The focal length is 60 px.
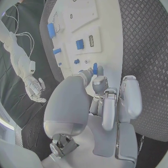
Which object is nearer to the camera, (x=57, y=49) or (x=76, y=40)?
(x=76, y=40)

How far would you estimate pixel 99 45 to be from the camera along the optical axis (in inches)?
4.92

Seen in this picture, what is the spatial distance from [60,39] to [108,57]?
9.30 inches

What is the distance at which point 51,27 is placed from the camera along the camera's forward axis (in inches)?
8.27

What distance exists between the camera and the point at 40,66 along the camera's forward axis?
2.873 ft

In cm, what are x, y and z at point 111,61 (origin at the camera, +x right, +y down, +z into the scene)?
(7.0, -4.7, 13.0)

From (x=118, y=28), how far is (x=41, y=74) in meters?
1.24

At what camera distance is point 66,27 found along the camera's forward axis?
175 mm

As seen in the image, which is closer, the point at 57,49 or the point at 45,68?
the point at 57,49

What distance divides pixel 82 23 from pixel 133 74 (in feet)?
0.56

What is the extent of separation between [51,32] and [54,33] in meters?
0.02

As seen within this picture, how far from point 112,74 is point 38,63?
1.20m

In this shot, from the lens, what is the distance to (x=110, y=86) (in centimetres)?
16.5

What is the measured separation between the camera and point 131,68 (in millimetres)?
104

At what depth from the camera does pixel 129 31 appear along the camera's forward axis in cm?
7.3

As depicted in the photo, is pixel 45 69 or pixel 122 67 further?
pixel 45 69

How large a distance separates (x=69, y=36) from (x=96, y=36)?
12.5 cm

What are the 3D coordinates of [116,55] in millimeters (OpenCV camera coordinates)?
(77, -54, 114)

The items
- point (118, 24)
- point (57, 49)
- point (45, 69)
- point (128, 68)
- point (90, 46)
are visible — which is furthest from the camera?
point (45, 69)

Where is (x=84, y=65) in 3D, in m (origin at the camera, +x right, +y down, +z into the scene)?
(0.002, -0.056, 0.205)

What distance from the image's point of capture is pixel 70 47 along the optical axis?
0.679 feet

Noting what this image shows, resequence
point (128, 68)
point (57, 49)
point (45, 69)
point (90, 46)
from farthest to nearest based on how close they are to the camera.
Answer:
point (45, 69) → point (57, 49) → point (90, 46) → point (128, 68)

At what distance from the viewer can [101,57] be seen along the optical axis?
0.474 feet
